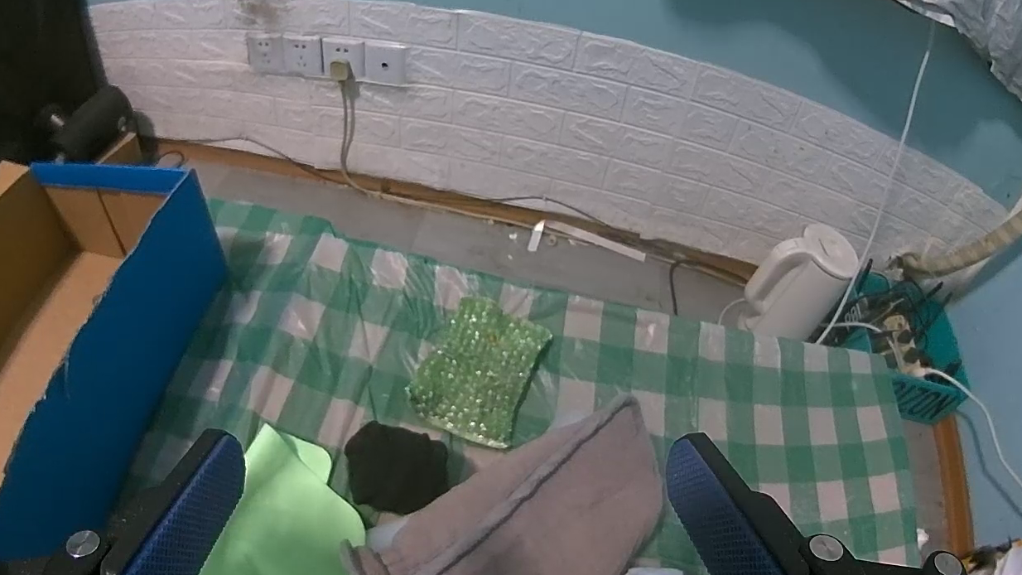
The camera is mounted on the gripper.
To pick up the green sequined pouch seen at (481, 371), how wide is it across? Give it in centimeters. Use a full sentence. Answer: To fit around the green sequined pouch seen at (481, 371), the fingers should spread 7.6cm.
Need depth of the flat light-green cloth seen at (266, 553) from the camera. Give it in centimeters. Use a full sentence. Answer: The distance from the camera to the flat light-green cloth seen at (266, 553) is 27.4cm.
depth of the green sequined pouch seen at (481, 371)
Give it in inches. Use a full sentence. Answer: Measured from the camera, the green sequined pouch seen at (481, 371) is 14.5in away.
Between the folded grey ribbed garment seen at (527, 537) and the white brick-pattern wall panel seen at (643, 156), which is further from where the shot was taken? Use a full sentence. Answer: Comparing the white brick-pattern wall panel seen at (643, 156) with the folded grey ribbed garment seen at (527, 537), the object at greater depth is the white brick-pattern wall panel.
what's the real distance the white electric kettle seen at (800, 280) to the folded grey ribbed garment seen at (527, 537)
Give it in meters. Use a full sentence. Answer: The segment joining the white electric kettle seen at (800, 280) and the folded grey ribbed garment seen at (527, 537) has a length of 0.714m.
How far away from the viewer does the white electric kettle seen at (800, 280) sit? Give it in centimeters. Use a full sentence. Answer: The z-distance from the camera to the white electric kettle seen at (800, 280) is 69.9cm.
